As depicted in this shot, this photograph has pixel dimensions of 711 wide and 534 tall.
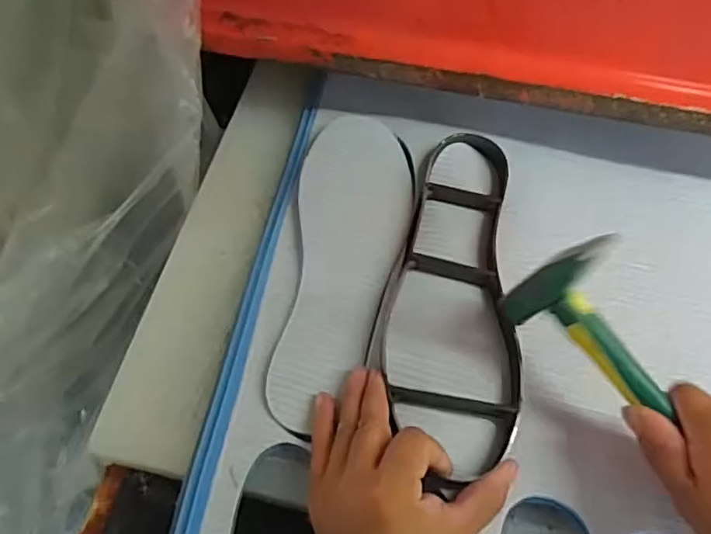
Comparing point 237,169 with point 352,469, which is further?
point 237,169

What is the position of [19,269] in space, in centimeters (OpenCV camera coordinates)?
(-27.8, 0.2, 50.6)

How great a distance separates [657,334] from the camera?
0.46m

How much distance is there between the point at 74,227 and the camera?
505mm

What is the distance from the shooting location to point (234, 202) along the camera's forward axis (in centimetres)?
50.6

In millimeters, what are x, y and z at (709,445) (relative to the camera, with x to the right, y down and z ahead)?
(188, 95, 325)

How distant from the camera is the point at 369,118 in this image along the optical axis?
532 mm

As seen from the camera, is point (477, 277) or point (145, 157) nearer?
point (477, 277)

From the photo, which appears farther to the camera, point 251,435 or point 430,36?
point 430,36

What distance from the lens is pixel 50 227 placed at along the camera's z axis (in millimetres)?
503

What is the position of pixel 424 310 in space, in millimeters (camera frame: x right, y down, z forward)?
(49, 31, 433)

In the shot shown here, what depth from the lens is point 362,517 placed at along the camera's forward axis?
33.0 centimetres

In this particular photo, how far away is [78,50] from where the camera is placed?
1.539 ft

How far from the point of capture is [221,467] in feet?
1.28

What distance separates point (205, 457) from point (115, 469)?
0.09m

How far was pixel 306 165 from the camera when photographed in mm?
502

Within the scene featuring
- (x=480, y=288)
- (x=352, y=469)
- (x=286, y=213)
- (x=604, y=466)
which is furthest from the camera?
(x=286, y=213)

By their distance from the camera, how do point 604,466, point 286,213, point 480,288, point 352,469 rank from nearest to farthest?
point 352,469, point 604,466, point 480,288, point 286,213

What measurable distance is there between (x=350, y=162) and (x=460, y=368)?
0.631 ft

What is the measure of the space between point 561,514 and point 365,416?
0.14 m

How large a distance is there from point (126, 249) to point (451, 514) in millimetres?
347

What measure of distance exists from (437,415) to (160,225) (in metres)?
0.29

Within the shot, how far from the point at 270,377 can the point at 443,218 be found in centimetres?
18.4
